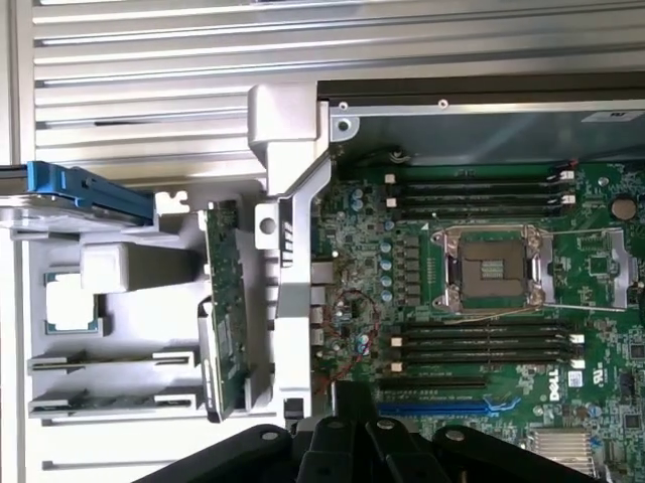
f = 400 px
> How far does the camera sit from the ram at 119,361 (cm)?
Roughly 34.4cm from the viewpoint.
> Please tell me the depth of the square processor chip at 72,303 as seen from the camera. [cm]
Around 34.8cm.
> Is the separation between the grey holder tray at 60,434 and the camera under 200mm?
nope
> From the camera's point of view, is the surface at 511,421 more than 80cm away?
nope
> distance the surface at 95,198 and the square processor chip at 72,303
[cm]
I'd say 14.7cm.
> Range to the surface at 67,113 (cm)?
Its depth is about 37.8cm.
